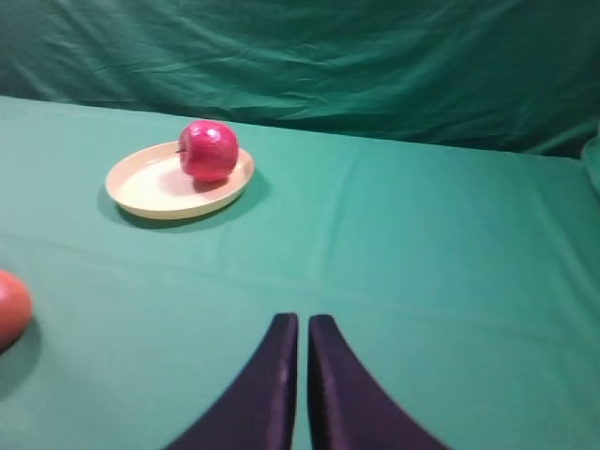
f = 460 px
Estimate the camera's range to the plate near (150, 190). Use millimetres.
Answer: 600
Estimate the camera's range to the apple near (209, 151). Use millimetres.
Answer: 558
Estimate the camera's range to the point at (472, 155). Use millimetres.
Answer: 659
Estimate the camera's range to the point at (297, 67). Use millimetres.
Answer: 725
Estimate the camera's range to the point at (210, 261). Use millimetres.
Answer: 487
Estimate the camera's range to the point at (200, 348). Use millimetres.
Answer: 394
